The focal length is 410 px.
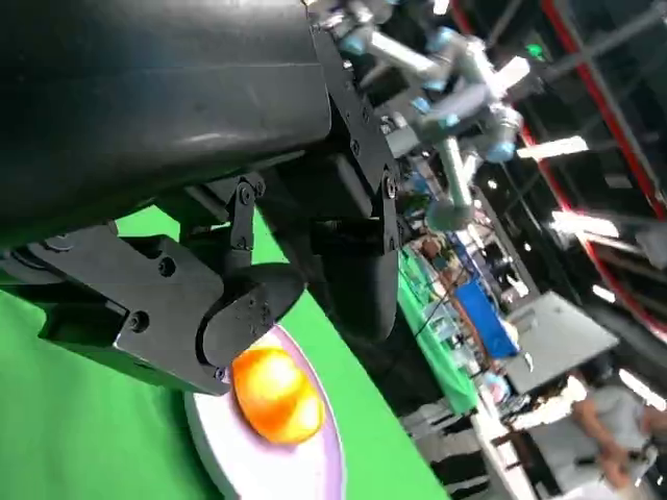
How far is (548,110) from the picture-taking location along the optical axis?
5061 millimetres

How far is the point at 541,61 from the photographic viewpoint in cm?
457.3

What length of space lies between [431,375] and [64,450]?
0.989m

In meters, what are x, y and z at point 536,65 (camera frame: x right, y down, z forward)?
(2.220, -2.113, 4.584)

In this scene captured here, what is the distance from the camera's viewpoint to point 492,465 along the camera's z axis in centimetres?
118.5

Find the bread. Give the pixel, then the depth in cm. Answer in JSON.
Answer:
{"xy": [273, 396], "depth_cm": 31.5}

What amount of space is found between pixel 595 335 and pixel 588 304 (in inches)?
192.27

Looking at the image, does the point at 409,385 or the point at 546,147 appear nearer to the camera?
the point at 409,385

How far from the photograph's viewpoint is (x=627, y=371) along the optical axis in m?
4.609

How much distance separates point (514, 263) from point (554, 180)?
1238mm

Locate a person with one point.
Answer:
(604, 417)

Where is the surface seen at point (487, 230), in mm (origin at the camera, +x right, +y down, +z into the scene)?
(2056, -290, 5706)

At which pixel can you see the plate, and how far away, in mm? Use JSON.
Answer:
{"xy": [318, 474], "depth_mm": 354}

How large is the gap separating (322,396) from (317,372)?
0.090 meters

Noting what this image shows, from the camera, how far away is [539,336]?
1444 mm

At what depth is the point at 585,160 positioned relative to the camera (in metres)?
4.911

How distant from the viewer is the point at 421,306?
112.9 cm

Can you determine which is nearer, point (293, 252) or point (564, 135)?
point (293, 252)

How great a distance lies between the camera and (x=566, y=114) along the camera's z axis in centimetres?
479.1

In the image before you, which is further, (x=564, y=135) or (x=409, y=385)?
(x=564, y=135)
